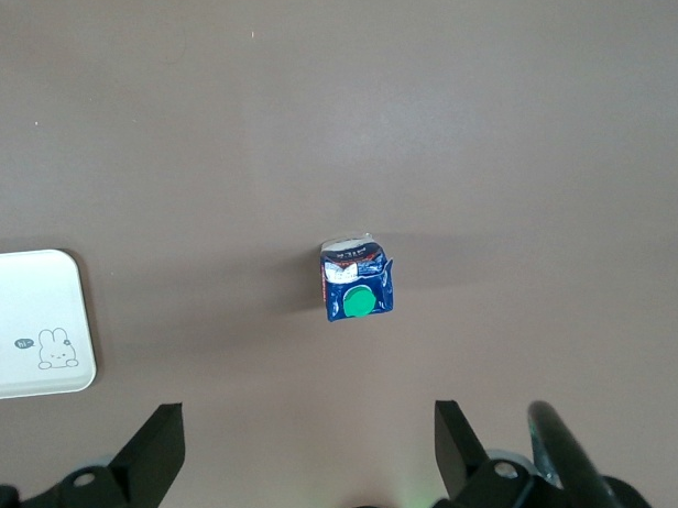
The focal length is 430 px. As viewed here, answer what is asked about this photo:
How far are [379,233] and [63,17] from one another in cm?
52.2

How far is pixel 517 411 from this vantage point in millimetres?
688

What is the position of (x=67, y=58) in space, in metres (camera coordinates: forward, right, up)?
(0.574, -0.370, 0.267)

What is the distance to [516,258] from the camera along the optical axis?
0.645 metres

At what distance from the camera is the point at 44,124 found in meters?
0.587

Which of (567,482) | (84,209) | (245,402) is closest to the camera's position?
(567,482)

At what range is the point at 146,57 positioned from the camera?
57.8 cm

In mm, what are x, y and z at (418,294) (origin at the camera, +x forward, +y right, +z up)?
(648, 121, -61)

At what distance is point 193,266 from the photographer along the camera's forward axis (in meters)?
0.628

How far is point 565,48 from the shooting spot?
59.5 cm

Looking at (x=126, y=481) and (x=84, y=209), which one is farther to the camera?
(x=84, y=209)

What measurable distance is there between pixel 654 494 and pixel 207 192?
0.887m

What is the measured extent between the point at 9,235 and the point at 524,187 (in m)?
0.755

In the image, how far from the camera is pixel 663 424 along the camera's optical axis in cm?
70.2

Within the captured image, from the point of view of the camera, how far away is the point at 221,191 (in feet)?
2.007

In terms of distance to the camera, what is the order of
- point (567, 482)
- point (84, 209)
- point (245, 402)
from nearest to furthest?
point (567, 482) → point (84, 209) → point (245, 402)

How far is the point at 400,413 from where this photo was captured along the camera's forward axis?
2.235 feet

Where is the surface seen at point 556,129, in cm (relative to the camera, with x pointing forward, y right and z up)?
(61.4, 31.5, 18.1)

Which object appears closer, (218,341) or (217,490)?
(218,341)

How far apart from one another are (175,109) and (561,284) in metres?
0.627

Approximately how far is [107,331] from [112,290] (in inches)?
2.55

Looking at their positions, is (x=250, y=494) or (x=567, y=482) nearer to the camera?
(x=567, y=482)

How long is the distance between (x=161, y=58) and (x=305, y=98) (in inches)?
8.03
